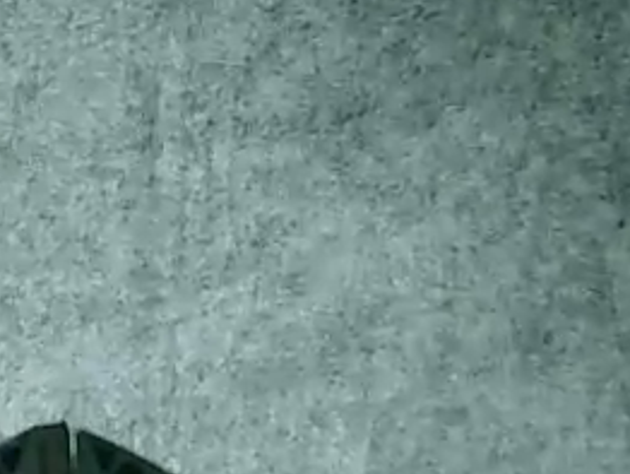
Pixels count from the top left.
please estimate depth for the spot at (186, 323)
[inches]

Maybe 9.6 inches.

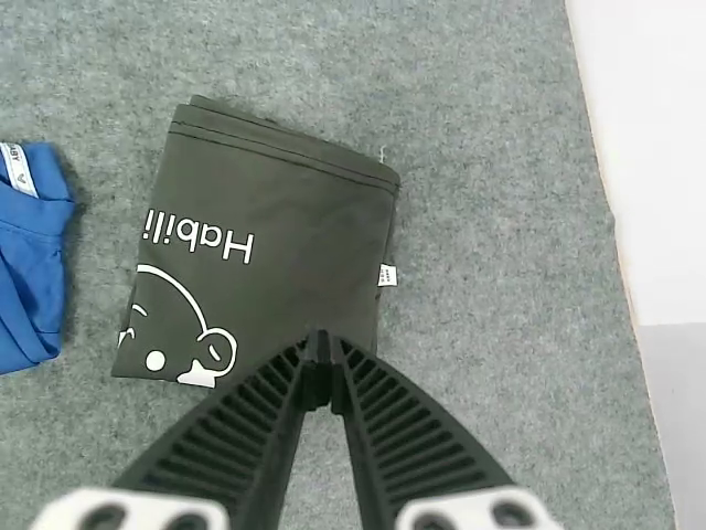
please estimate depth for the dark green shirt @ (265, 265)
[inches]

Maybe 12.6 inches.

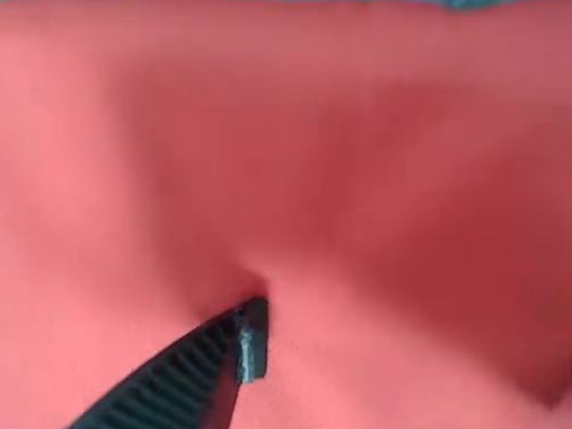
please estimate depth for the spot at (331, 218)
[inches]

Maybe 4.5 inches.

